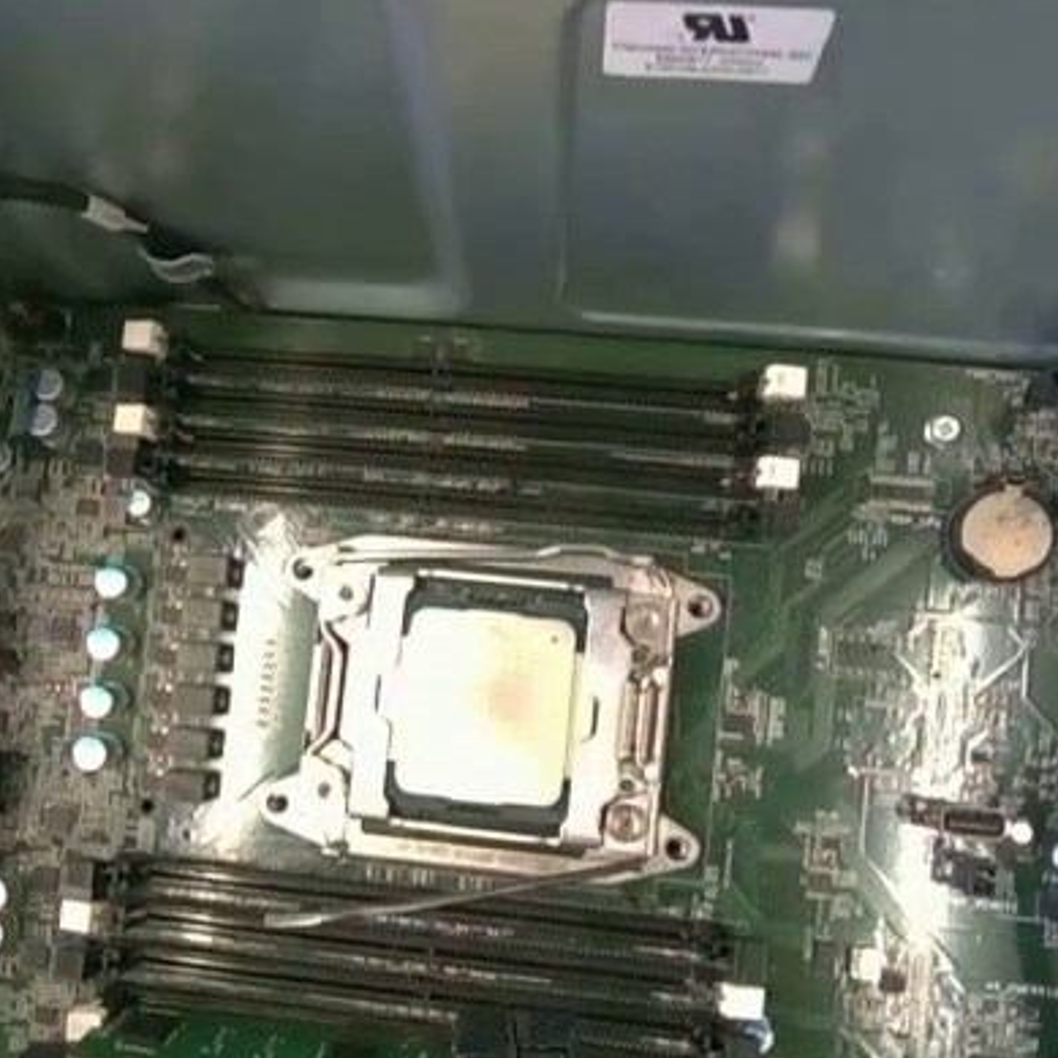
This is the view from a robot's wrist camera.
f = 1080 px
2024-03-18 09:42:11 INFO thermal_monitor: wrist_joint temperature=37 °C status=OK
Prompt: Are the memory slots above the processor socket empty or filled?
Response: Empty

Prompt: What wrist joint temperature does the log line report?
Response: 37 °C

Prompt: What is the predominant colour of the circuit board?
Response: The circuit board is predominantly green.

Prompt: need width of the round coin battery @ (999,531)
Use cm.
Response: 2.3 centimetres.

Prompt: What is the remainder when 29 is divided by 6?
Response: Five

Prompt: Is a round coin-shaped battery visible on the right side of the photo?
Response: Yes, it is.

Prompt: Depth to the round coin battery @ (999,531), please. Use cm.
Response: 24.2 centimetres.

